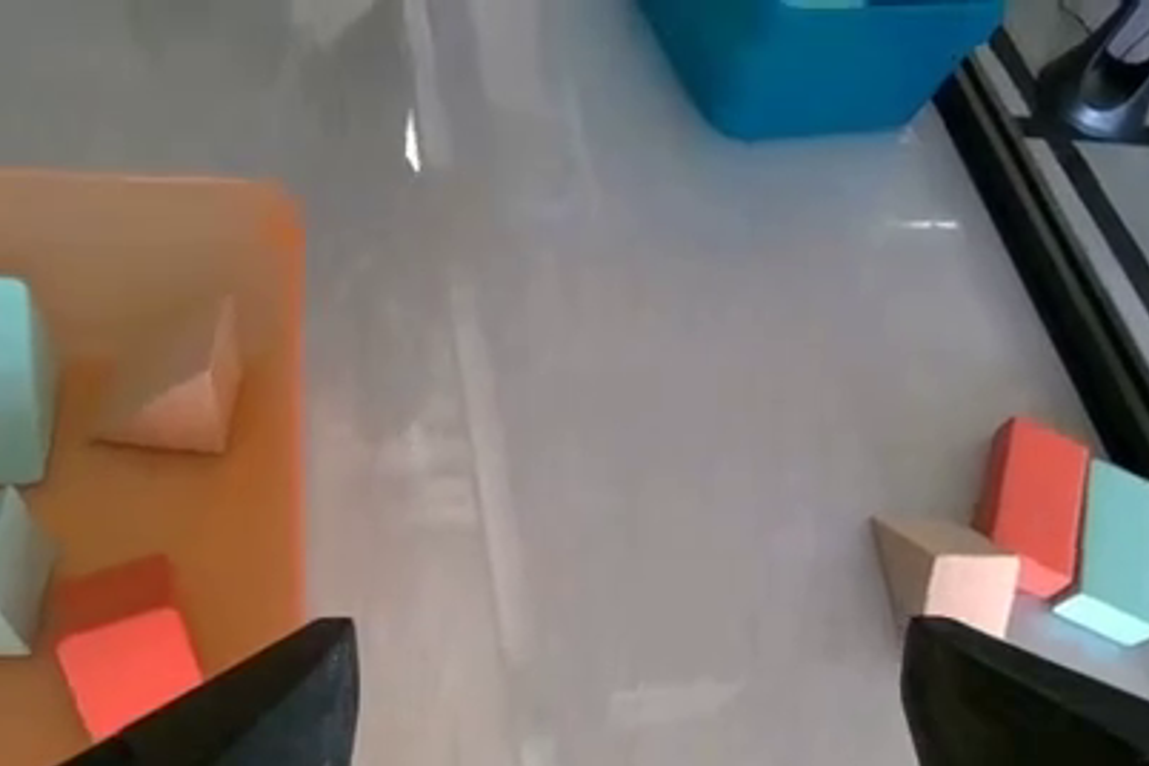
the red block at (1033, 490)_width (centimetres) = 3.5
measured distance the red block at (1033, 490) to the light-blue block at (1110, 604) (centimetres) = 4.5
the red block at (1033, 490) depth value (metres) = 0.320
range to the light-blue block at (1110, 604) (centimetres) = 30.2
